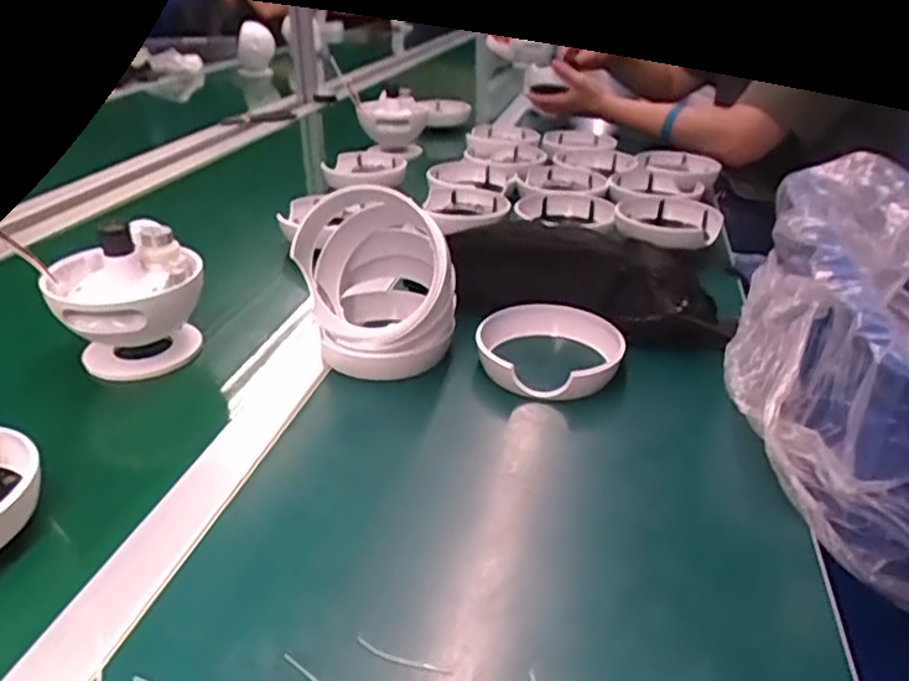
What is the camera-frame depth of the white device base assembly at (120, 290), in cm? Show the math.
Edges: (38, 285), (203, 285)
Real size across the line of sight ≈ 13.7 cm
Apparent size = 203 - 38 = 165 px
Focal length ≈ 700 px
Depth = focal length * real size / apparent size = 700 * 13.7 / 165 = 58.1 cm
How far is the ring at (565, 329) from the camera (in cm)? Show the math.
Edges: (476, 348), (626, 348)
Real size across the line of sight ≈ 12.2 cm
Apparent size = 626 - 476 = 150 px
Depth = focal length * real size / apparent size = 700 * 12.2 / 150 = 56.9 cm
